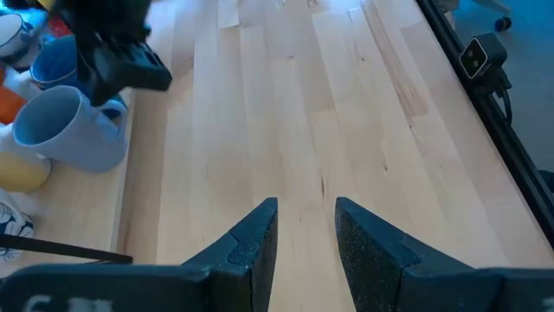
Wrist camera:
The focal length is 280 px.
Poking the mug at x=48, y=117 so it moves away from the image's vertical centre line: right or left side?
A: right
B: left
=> A
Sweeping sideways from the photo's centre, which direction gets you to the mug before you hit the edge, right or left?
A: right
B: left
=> B
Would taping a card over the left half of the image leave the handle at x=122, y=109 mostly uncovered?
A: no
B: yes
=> A
